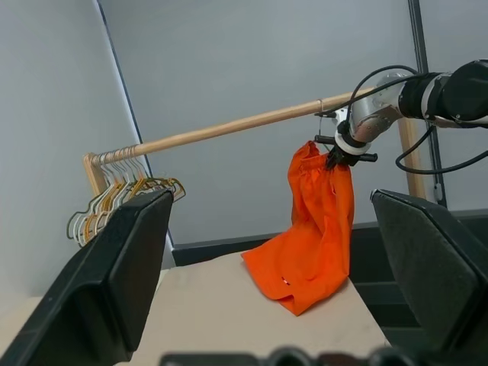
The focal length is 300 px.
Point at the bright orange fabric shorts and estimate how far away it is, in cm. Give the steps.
Location: (299, 267)
Edges: (277, 299), (346, 166)
Size in pixels = sqrt((346 - 277)**2 + (299 - 166)**2) = 150 px
Real size ~ 26.8 cm
Depth = focal length * real size / size in pixels = 300 * 26.8 / 150 = 53.6 cm
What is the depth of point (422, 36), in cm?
106.3
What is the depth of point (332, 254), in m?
0.549
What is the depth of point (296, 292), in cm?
51.1
